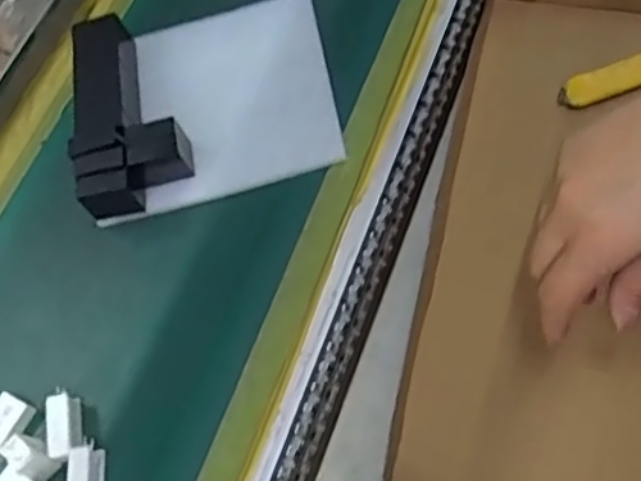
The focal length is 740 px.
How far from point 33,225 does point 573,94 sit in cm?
33.9

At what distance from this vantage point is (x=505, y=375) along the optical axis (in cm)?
41.0

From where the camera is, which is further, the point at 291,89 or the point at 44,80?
the point at 44,80

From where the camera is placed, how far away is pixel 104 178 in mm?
342

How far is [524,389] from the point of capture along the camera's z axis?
1.332 feet

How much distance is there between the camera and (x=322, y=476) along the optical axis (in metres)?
0.41

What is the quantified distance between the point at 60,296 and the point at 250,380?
110 mm

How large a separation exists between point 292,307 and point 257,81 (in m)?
0.12

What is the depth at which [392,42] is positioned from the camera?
0.38 m

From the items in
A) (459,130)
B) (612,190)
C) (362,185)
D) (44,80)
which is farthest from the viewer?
(459,130)

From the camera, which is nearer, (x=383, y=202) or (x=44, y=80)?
(x=383, y=202)

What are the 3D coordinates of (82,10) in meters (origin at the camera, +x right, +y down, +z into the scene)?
(-0.136, -0.132, 0.419)

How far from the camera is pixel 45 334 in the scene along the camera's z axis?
0.35 metres

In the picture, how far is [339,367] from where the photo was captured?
36.3 centimetres

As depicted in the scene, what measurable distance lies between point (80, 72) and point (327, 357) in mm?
188

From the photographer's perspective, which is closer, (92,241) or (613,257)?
(613,257)

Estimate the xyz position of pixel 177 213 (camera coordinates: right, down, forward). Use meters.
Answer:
(-0.070, -0.014, 0.363)

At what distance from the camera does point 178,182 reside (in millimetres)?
366

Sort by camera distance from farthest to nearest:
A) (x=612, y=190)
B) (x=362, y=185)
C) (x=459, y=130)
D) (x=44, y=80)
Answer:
1. (x=459, y=130)
2. (x=44, y=80)
3. (x=362, y=185)
4. (x=612, y=190)

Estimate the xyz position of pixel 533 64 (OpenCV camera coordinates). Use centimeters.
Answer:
(16.2, -13.3, 54.5)

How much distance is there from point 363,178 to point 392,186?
17 mm

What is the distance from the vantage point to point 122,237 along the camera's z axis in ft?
1.20

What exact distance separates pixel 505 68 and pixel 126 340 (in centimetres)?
35.8
